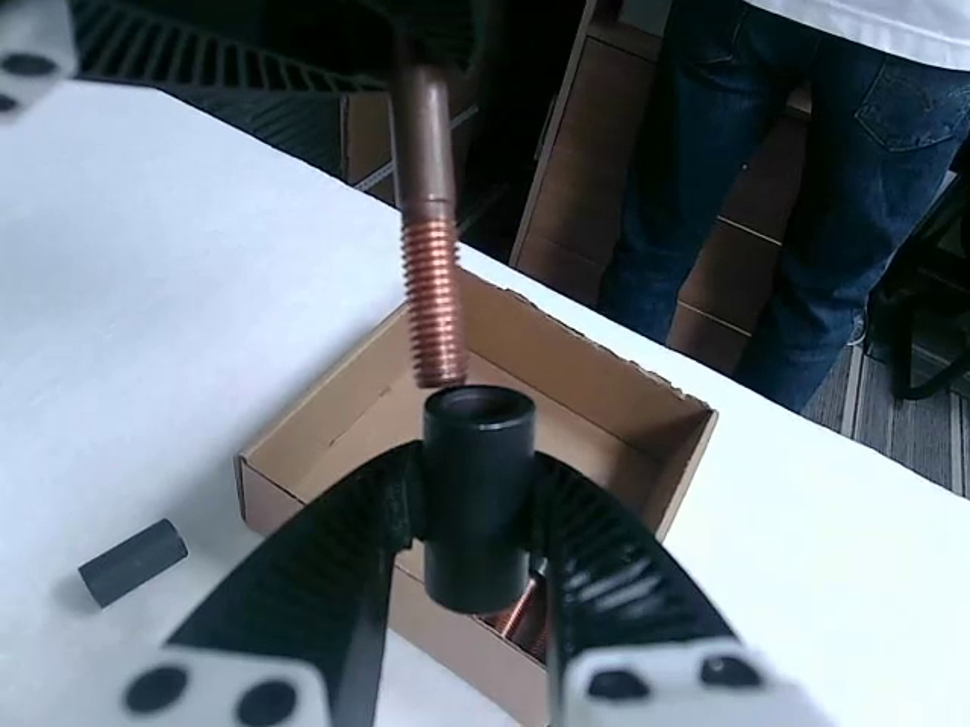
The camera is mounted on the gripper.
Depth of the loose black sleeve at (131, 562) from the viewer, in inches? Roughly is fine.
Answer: Its depth is about 10 inches.
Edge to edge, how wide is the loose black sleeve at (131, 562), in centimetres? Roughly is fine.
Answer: Maybe 2 centimetres.
